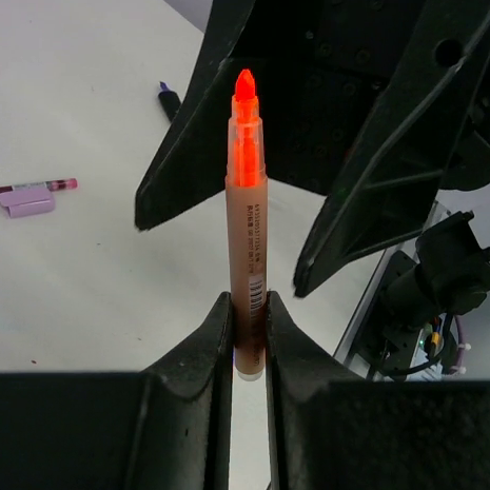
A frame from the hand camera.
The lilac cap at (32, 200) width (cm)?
2.4cm
